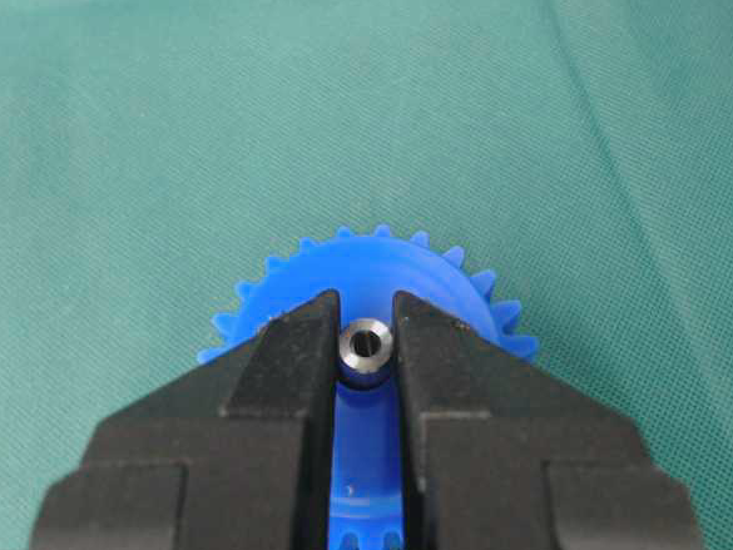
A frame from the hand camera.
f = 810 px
nearest to cam (point (x=351, y=425)|point (x=281, y=494)):
Point (x=281, y=494)
the medium gear at (x=382, y=269) depth:
6.9 in
distant one of point (x=673, y=378), point (x=422, y=9):
Point (x=422, y=9)
depth of point (x=140, y=470):
3.3 in
distance point (x=281, y=494) to the medium gear at (x=382, y=269):
3.8 in
spatial distance point (x=678, y=216) to point (x=140, y=470):
7.2 in
point (x=422, y=9)–point (x=137, y=194) distance:
4.2 in
